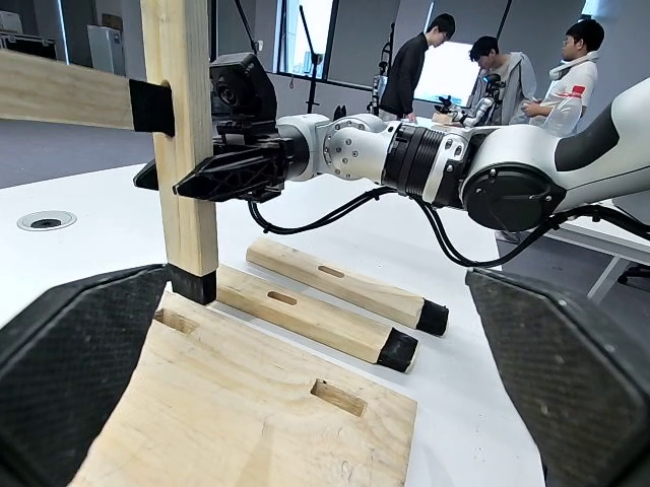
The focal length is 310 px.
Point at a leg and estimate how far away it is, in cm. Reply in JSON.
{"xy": [182, 152], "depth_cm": 21.7}
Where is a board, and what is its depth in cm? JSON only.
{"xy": [245, 417], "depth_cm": 18.2}
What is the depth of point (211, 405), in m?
0.184
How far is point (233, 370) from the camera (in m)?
0.208
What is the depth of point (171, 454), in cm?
15.8
